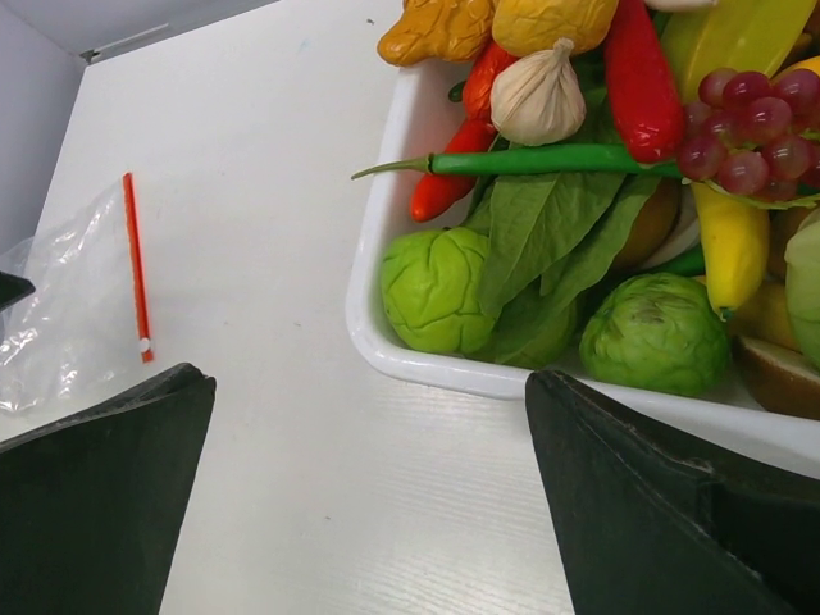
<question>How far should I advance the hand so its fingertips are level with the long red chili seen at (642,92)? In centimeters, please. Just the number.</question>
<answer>15.7</answer>
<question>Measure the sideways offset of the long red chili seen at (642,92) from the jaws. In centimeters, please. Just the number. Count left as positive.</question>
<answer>-12.5</answer>
